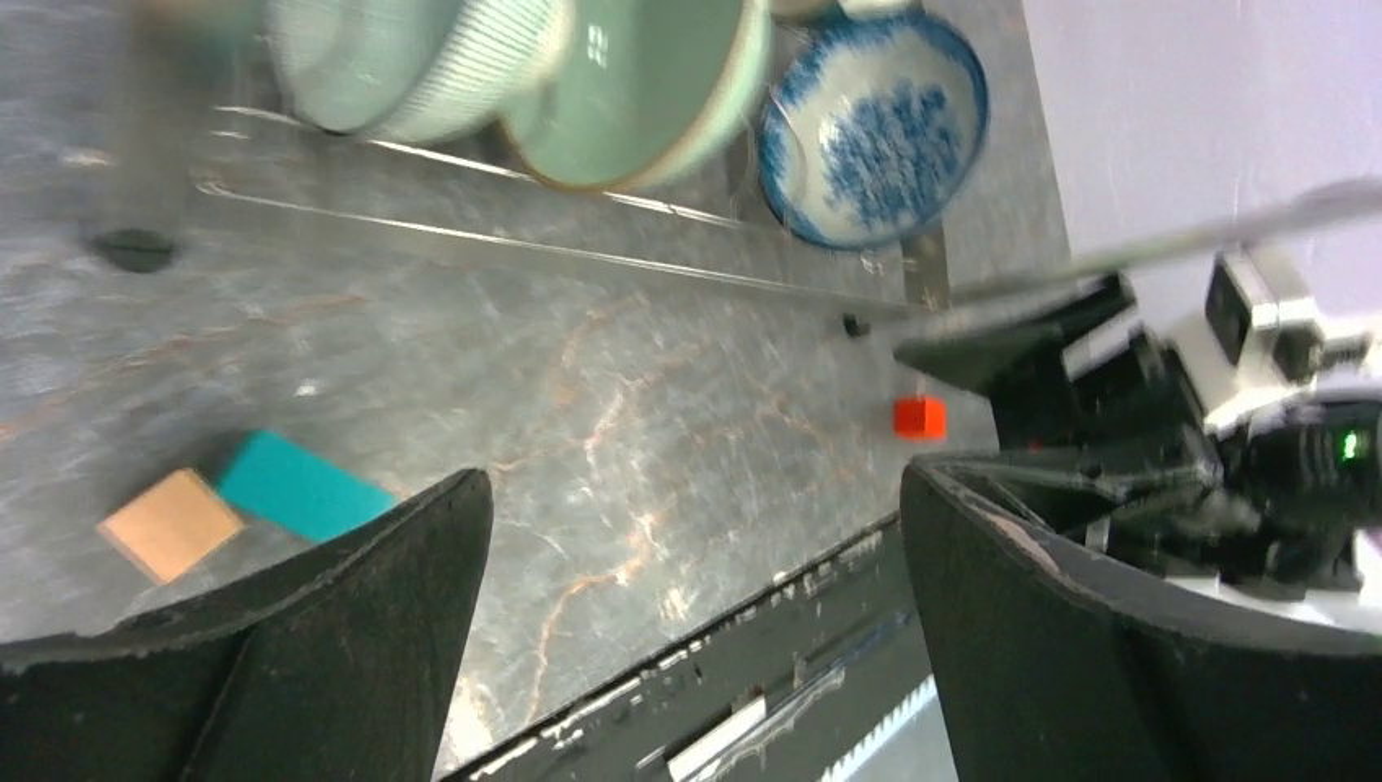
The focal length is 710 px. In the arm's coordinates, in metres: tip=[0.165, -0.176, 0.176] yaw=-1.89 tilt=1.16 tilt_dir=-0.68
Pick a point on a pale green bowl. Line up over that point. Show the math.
Pale green bowl: pixel (646, 105)
Where the gripper would land: (422, 489)
Gap right in the image ≈ 0.040 m
Gap up in the image ≈ 0.135 m
Image right, in the arm's axes = (cos(yaw), sin(yaw)) = (cos(-1.89), sin(-1.89)) = (-0.314, -0.949)
Image up, in the arm's axes = (-sin(yaw), cos(yaw)) = (0.949, -0.314)
Move = gap right × image right + gap up × image up = 0.040 × (-0.314, -0.949) + 0.135 × (0.949, -0.314) = (0.116, -0.080) m
New position = tip + move = (0.165, -0.176) + (0.116, -0.080) = (0.281, -0.256) m
Distance to move = √(0.116² + (-0.080)²) = 0.141 m
Lined up before the move (within 0.02 m)? 0.141 ≥ 0.02, so no
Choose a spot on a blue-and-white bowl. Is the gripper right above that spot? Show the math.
Blue-and-white bowl: pixel (875, 123)
Where the gripper would land: (422, 489)
Gap right in the image ≈ 0.201 m
Gap up in the image ≈ 0.194 m
Image right, in the arm's axes = (cos(yaw), sin(yaw)) = (cos(-1.89), sin(-1.89)) = (-0.314, -0.949)
Image up, in the arm's axes = (-sin(yaw), cos(yaw)) = (0.949, -0.314)
Move = gap right × image right + gap up × image up = 0.201 × (-0.314, -0.949) + 0.194 × (0.949, -0.314) = (0.121, -0.252) m
New position = tip + move = (0.165, -0.176) + (0.121, -0.252) = (0.286, -0.428) m
Distance to move = √(0.121² + (-0.252)²) = 0.280 m
Lined up (within 0.02 m)? 0.280 ≥ 0.02, so no
